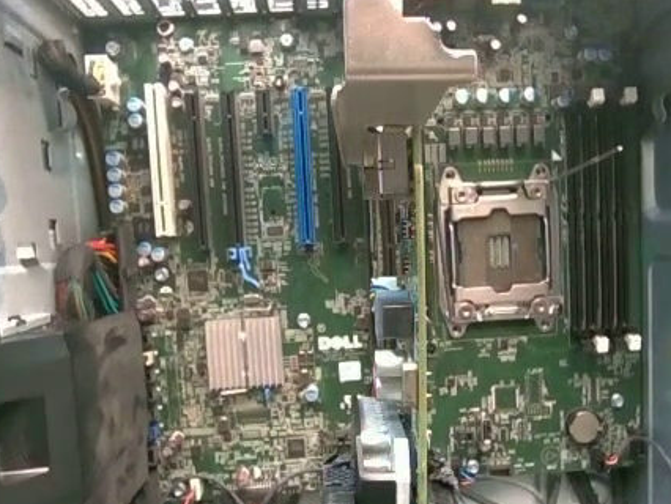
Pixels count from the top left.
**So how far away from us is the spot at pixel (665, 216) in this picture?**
35.9 cm

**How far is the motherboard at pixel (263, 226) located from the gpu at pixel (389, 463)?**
26.0 cm

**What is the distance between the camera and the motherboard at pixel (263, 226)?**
37.3 cm

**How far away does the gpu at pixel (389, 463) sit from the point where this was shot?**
12.6 cm

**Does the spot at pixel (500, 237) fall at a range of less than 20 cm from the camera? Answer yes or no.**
no

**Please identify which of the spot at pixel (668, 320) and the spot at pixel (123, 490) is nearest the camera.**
the spot at pixel (123, 490)

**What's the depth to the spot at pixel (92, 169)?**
36.4 cm

